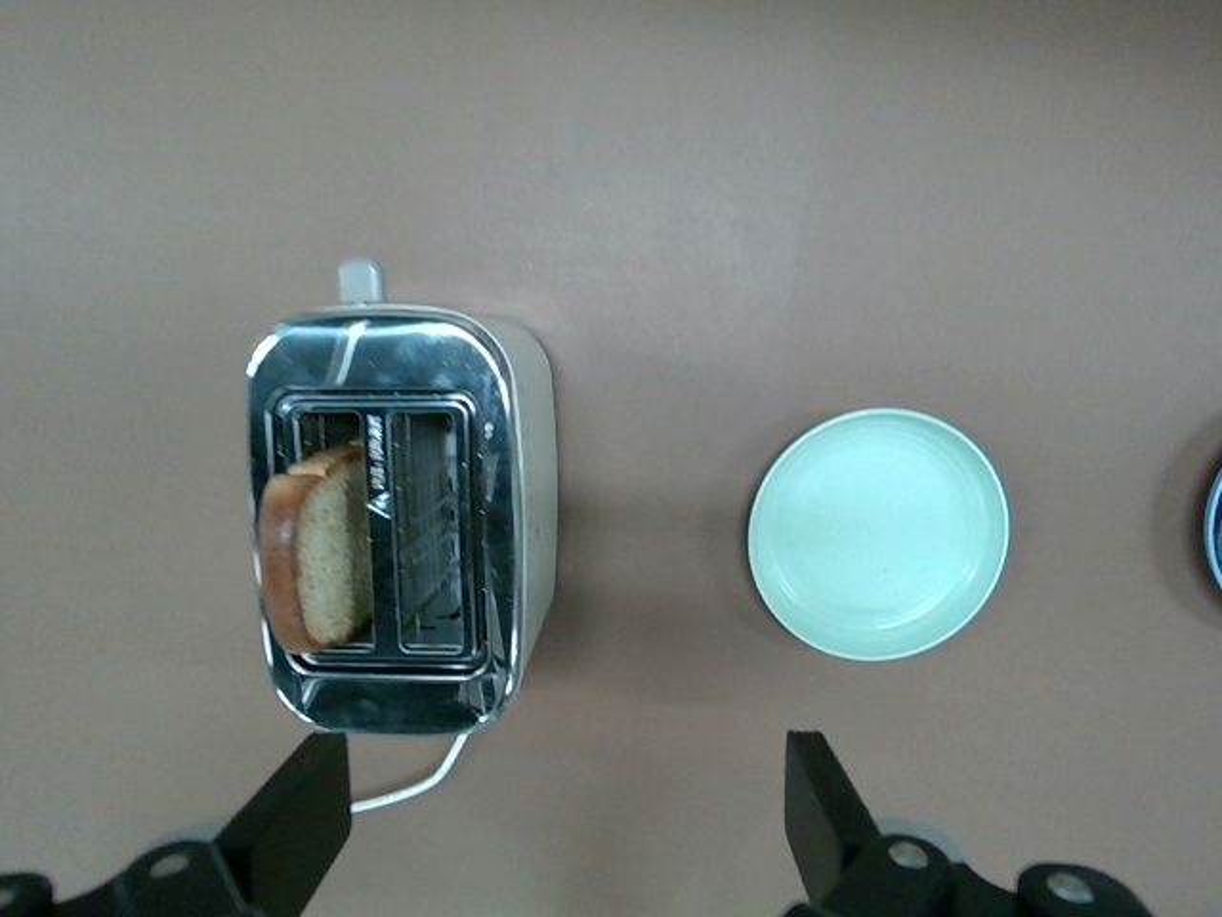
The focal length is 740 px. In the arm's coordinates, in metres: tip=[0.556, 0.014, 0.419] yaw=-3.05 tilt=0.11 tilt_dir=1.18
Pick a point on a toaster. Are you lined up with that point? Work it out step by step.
Toaster: pixel (443, 400)
Where the gripper would land: (632, 444)
Error right in the image ≈ -0.094 m
Error up in the image ≈ 0.054 m
Image right, in the arm's axes = (cos(yaw), sin(yaw)) = (cos(-3.05), sin(-3.05)) = (-0.996, -0.091)
Image up, in the arm's axes = (-sin(yaw), cos(yaw)) = (0.091, -0.996)
Move = error right · image right + error up · image up = -0.094 · (-0.996, -0.091) + 0.054 · (0.091, -0.996) = (0.099, -0.045) m
Target = tip + move = (0.556, 0.014) + (0.099, -0.045) = (0.655, -0.031) m
Length of the move = √(0.099² + (-0.045)²) = 0.109 m
Lined up (within 0.02 m)? 0.109 ≥ 0.02, so no
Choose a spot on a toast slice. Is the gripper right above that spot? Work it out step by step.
Toast slice: pixel (312, 511)
Where the gripper would land: (632, 444)
Error right in the image ≈ -0.161 m
Error up in the image ≈ 0.000 m
Image right, in the arm's axes = (cos(yaw), sin(yaw)) = (cos(-3.05), sin(-3.05)) = (-0.996, -0.091)
Image up, in the arm's axes = (-sin(yaw), cos(yaw)) = (0.091, -0.996)
Move = error right · image right + error up · image up = -0.161 · (-0.996, -0.091) + 0.000 · (0.091, -0.996) = (0.160, 0.015) m
Target = tip + move = (0.556, 0.014) + (0.160, 0.015) = (0.716, 0.029) m
Length of the move = √(0.160² + 0.015²) = 0.161 m
Lined up (within 0.02 m)? 0.161 ≥ 0.02, so no
